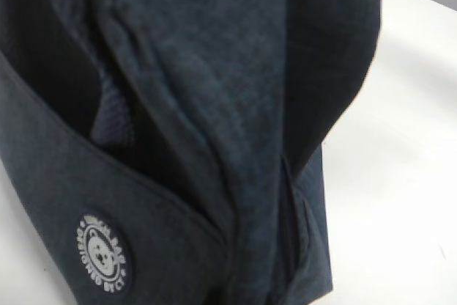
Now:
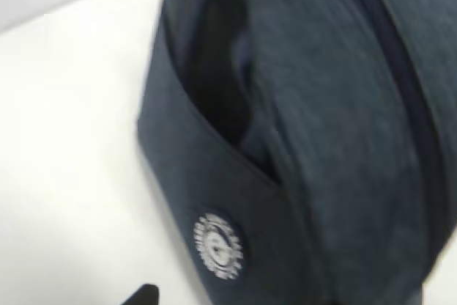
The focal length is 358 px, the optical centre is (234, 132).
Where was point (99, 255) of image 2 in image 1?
out of view
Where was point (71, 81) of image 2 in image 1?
out of view
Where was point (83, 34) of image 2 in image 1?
out of view
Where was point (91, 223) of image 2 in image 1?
out of view
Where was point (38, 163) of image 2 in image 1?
out of view
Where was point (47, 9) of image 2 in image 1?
out of view
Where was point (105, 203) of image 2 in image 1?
out of view
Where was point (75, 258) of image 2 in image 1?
out of view
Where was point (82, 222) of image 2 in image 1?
out of view
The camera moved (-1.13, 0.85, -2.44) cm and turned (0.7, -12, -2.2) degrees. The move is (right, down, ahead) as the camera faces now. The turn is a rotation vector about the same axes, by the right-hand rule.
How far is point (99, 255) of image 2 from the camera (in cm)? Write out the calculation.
Same point in image 1: out of view, so can't triangulate
Depth by eye ≈ 21.8 cm
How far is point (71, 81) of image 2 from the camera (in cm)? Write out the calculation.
Same point in image 1: out of view, so can't triangulate
Depth by eye ≈ 28.4 cm
